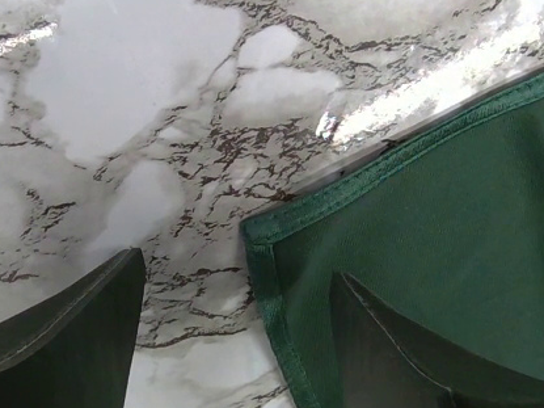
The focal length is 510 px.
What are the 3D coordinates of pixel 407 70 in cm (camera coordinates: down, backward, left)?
(-3.9, -15.4, -4.0)

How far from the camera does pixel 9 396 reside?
0.070 meters

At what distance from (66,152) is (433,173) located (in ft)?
0.368

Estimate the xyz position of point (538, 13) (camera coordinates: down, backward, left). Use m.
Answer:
(-0.058, -0.159, -0.081)

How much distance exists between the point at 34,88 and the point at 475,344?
0.591ft

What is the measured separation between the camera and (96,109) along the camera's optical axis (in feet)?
0.436

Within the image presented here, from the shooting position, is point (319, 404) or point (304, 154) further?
point (319, 404)

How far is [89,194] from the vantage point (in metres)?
0.140

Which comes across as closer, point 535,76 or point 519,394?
point 519,394

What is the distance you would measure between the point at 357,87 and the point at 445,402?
0.107 metres

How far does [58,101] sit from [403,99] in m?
0.098

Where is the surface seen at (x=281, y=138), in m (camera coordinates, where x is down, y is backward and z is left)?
(-0.019, -0.150, -0.003)

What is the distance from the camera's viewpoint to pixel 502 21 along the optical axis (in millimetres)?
157

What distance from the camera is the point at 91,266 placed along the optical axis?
14.8cm

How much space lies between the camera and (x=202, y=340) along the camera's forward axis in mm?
168

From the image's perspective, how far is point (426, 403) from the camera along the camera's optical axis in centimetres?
6.6

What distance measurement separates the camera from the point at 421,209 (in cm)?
17.2

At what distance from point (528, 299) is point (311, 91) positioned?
0.408 ft

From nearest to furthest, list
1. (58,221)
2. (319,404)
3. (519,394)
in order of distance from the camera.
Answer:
(519,394), (58,221), (319,404)

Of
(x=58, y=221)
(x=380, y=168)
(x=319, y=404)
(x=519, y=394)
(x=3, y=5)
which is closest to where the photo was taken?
(x=519, y=394)

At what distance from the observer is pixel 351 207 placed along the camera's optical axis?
165 mm

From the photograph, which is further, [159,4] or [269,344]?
[269,344]

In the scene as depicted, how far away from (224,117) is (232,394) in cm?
9.9
